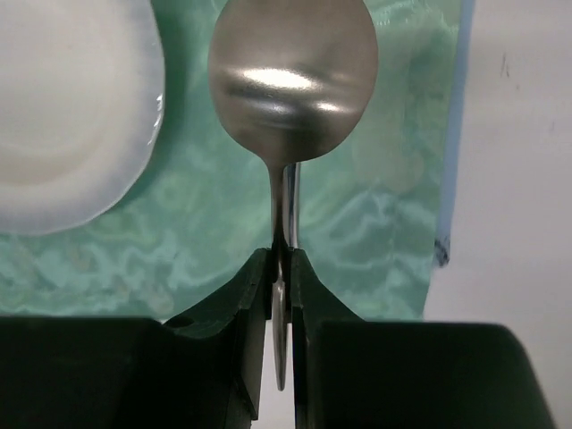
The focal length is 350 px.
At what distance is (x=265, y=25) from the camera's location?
97 mm

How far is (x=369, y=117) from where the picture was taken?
0.758ft

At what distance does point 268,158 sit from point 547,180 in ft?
0.75

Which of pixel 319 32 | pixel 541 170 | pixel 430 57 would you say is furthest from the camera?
pixel 541 170

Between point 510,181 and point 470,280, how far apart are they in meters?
0.08

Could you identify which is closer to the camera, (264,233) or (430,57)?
(430,57)

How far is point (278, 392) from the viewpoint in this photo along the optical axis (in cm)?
31.0

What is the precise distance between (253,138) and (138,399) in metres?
0.08

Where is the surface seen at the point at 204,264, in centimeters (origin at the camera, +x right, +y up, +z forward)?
(-6.8, -3.9, 26.5)

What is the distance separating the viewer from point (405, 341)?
32 mm

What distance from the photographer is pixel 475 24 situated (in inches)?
8.48

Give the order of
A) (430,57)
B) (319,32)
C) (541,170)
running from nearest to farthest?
(319,32)
(430,57)
(541,170)

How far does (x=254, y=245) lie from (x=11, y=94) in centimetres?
19.0

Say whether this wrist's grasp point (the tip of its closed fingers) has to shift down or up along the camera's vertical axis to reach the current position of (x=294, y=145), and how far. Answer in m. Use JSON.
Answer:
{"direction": "up", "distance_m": 0.040}

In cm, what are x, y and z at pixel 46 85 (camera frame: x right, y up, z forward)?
(-16.0, 8.2, 22.4)

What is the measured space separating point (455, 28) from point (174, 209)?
0.723 feet

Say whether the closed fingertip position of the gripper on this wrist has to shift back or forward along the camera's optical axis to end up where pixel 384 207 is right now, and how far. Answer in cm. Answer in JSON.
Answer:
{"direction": "forward", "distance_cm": 9.9}

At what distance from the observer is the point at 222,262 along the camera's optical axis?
26.4 cm

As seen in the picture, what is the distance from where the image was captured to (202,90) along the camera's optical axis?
0.23 metres

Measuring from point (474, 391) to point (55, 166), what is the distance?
10.65 inches

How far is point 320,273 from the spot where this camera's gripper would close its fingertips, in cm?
12.2

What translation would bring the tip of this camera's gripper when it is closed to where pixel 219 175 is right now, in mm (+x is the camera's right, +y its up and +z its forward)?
(-46, 44, 96)

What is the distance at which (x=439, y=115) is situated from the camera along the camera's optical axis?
0.23 m

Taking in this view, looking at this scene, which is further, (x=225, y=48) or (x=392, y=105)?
(x=392, y=105)

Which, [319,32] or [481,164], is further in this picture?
[481,164]

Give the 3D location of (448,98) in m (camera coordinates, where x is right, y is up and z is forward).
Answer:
(0.101, 0.074, 0.228)

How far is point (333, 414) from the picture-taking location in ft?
0.10
